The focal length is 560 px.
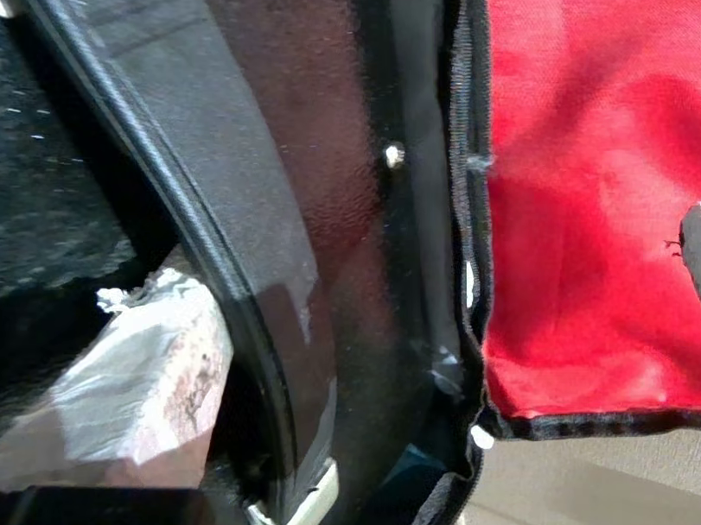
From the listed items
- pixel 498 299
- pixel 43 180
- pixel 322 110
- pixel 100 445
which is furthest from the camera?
pixel 498 299

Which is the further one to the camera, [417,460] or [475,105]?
[417,460]

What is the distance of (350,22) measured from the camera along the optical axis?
5.64 inches

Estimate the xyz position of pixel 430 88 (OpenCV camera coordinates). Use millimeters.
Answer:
(25, -55, 172)

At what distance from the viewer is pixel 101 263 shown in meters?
0.117

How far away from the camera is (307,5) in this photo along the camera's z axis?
13.2cm

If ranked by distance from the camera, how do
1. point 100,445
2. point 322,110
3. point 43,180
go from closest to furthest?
point 100,445, point 43,180, point 322,110

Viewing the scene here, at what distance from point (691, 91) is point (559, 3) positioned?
0.163 feet

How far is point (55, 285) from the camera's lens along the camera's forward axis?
0.372 feet

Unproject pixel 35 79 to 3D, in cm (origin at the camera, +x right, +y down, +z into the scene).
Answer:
(-5.2, -3.1, 10.0)

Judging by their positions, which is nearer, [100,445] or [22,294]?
[100,445]

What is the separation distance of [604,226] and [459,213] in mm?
52

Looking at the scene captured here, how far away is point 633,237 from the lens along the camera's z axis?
0.615 ft

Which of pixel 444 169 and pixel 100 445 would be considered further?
pixel 444 169

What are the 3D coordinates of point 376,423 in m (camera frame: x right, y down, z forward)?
(0.010, 0.063, 0.219)

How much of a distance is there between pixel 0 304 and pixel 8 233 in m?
0.013

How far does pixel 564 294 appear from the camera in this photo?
0.209m

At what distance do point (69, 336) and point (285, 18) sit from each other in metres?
0.082

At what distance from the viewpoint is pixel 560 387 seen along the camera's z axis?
9.02 inches

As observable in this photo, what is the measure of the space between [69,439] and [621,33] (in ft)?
0.546

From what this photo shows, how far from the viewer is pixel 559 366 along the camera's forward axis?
0.748 ft

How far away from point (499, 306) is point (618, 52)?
4.18 inches

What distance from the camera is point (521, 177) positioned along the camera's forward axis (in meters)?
0.186
